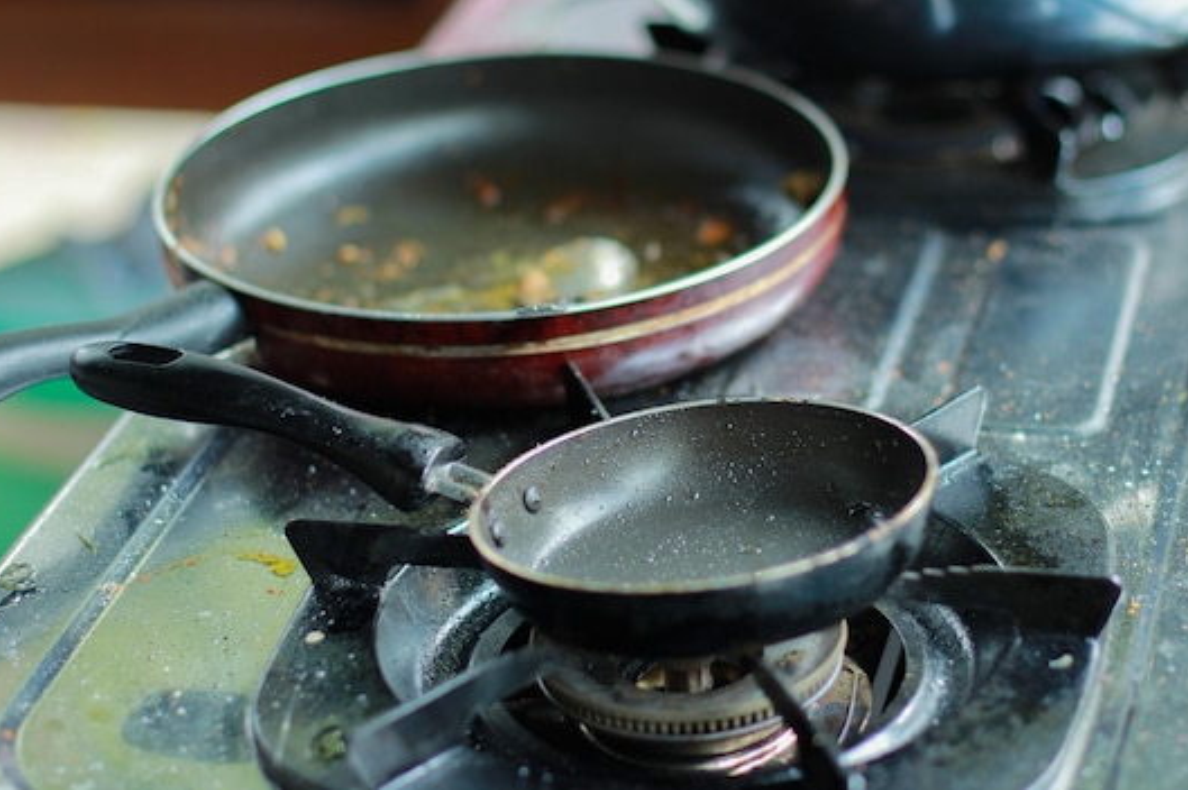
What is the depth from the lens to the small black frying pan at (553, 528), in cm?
69.1
